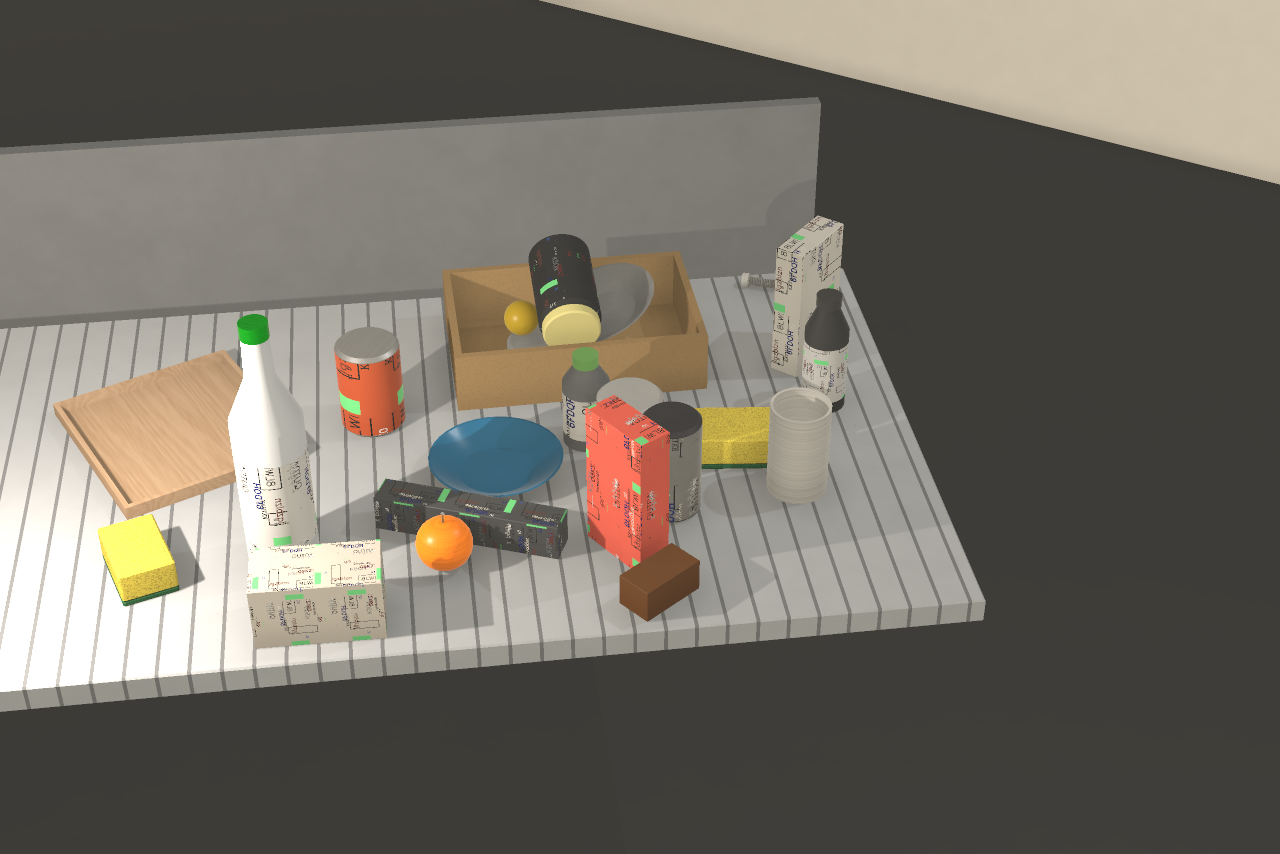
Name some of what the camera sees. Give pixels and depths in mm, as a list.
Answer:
- box [627, 481]: 1992 mm
- block [659, 582]: 1980 mm

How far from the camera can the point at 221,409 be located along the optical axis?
2289mm

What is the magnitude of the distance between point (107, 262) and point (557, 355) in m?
0.754

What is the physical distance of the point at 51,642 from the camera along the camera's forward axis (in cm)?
196.2

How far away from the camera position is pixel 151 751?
9.329 feet

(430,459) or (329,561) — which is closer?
(329,561)

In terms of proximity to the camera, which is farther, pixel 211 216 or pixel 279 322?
pixel 211 216

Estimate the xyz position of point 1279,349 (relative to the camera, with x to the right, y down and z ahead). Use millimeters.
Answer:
(1228, -149, 3711)

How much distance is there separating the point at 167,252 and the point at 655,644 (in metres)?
1.049

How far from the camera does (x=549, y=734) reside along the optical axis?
2.872 m

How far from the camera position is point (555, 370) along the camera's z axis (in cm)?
228.0

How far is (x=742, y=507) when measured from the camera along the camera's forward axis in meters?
2.142

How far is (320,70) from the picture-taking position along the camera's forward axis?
4.706m

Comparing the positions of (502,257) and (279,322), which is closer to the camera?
(279,322)

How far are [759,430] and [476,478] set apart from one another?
324mm

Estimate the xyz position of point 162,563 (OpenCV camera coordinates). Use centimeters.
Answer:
(-49.4, 14.1, 200.1)

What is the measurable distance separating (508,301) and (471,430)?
10.53 inches

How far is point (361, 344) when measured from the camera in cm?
220.8
